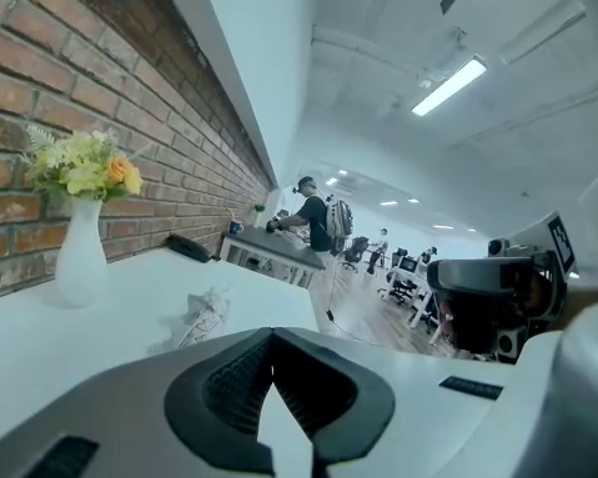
deeper object, the spot at (338, 127) vs the spot at (192, 80) ... the spot at (338, 127)
camera-to-spot at (423, 179) distance ... 3.13 m
range the spot at (335, 161) to the umbrella at pixel (202, 316) ... 3.24 m
